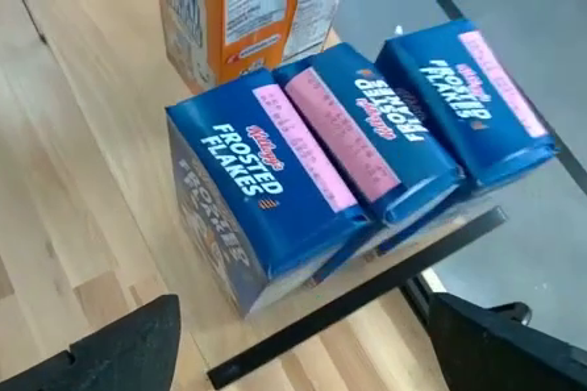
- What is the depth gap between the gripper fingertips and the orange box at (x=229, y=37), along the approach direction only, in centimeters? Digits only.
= 13.3
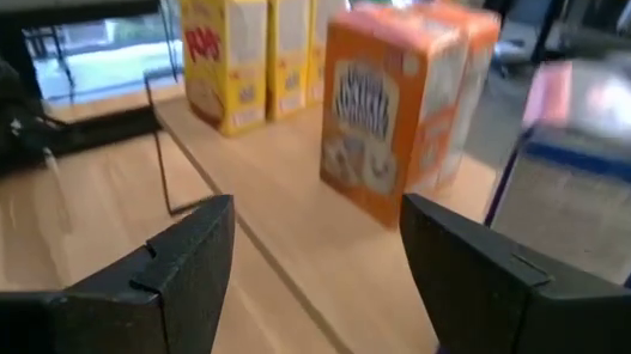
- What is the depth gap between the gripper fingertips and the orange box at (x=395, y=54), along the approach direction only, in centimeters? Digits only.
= 10.7
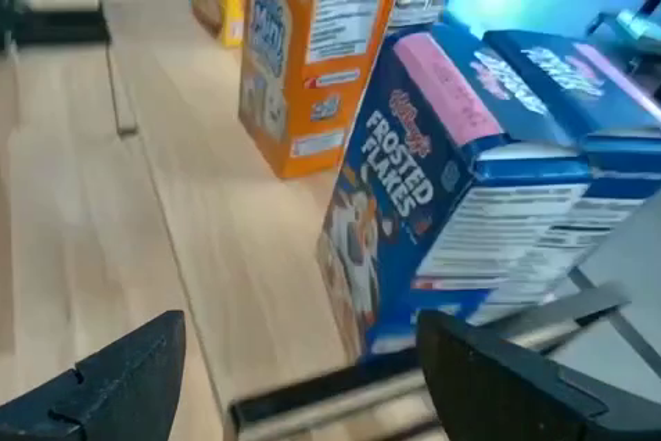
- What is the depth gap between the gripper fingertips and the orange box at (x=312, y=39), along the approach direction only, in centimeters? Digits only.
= 13.8
